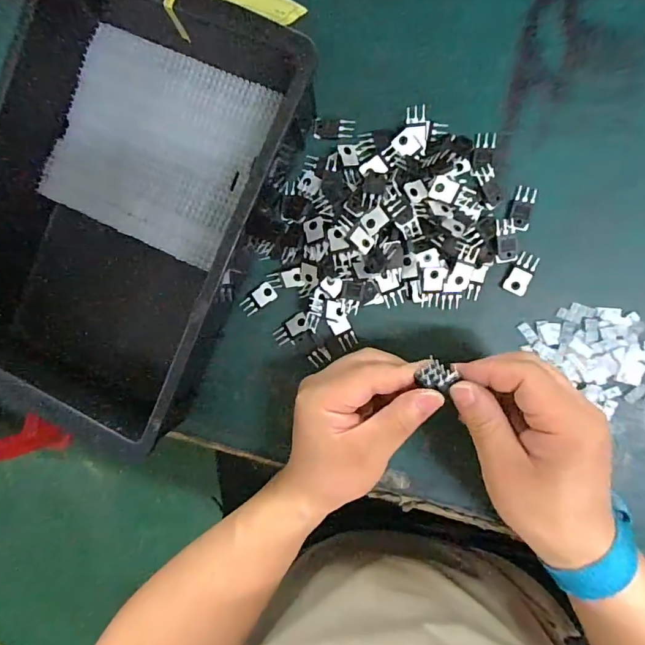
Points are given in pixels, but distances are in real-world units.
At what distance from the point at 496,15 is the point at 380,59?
0.279 ft

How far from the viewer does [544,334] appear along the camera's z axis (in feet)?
1.099

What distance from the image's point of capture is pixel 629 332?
1.083 ft

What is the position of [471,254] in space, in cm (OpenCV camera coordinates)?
(10.7, -4.9, 32.6)

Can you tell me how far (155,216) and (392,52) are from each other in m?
0.221

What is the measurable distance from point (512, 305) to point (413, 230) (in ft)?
0.309

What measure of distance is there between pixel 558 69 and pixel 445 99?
0.081 metres

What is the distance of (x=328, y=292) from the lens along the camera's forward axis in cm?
33.3

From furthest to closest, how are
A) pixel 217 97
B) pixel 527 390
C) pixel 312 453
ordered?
pixel 217 97
pixel 312 453
pixel 527 390

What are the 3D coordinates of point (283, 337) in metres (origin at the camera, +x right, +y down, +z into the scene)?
(-0.033, 0.013, 0.348)

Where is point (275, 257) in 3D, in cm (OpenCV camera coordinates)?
(-3.9, -5.2, 34.7)

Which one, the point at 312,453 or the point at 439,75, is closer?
the point at 312,453

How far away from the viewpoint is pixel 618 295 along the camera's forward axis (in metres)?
0.333

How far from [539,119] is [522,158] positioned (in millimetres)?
31

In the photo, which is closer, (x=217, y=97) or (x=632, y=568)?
(x=632, y=568)

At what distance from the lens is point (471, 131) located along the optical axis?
0.337m

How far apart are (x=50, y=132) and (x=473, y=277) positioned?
34.3 cm

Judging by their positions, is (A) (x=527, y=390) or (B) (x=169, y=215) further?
(B) (x=169, y=215)

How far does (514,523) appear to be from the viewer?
26.3 centimetres

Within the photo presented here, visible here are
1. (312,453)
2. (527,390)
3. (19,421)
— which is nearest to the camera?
(527,390)

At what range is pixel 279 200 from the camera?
0.348m

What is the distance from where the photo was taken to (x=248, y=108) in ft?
1.057

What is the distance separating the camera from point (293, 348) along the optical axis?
34.8 centimetres
